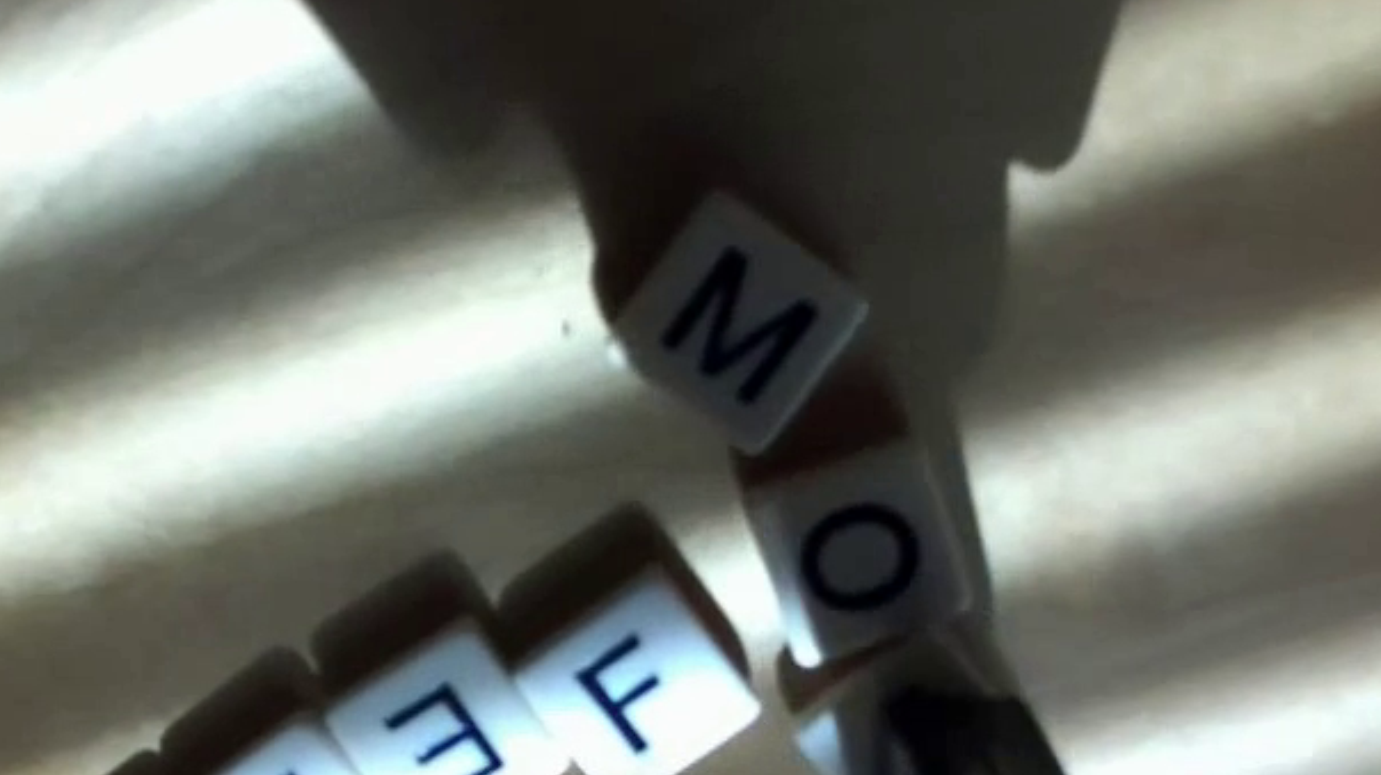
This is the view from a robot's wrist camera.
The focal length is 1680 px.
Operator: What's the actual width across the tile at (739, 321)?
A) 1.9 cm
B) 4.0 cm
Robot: A
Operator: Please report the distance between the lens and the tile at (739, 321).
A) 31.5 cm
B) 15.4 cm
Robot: B
